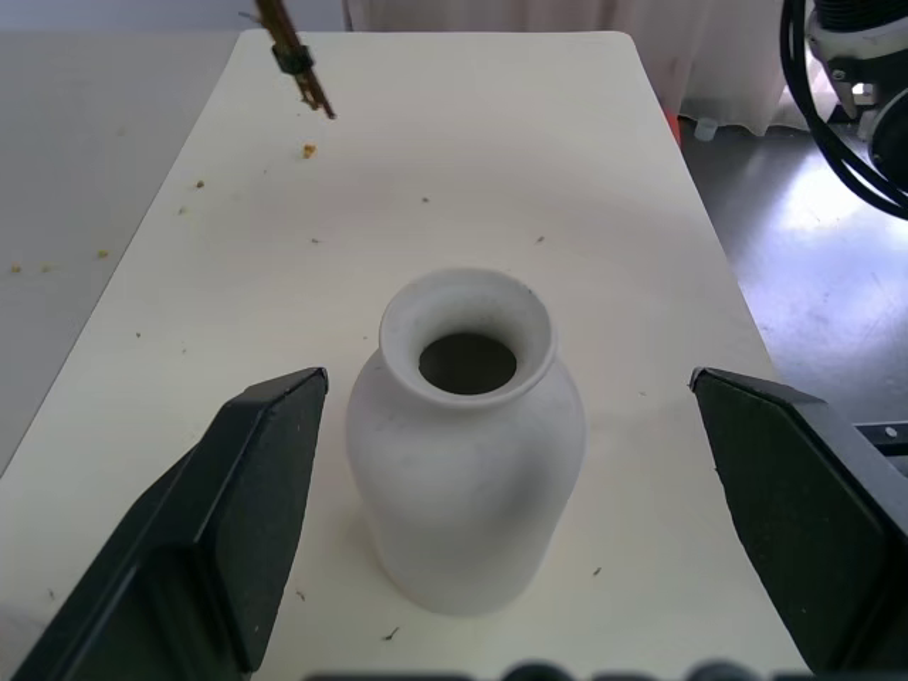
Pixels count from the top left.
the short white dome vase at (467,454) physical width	0.07 m
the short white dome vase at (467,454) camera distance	0.14 m
